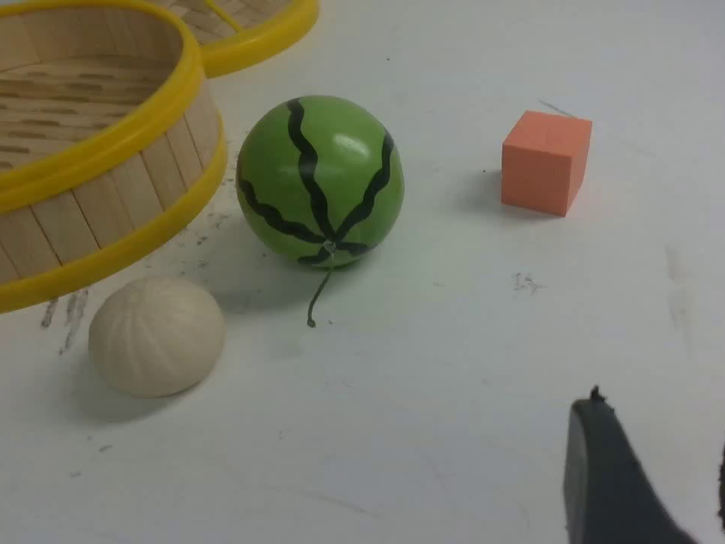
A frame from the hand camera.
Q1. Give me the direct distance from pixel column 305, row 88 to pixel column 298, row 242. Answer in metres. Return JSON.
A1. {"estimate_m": 0.201}

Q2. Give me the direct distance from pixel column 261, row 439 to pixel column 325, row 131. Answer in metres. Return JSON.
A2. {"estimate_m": 0.124}

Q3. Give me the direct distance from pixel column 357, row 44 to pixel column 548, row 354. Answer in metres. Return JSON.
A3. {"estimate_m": 0.313}

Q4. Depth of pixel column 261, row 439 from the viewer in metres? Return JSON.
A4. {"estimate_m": 0.259}

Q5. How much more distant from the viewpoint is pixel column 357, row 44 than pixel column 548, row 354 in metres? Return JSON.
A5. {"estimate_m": 0.230}

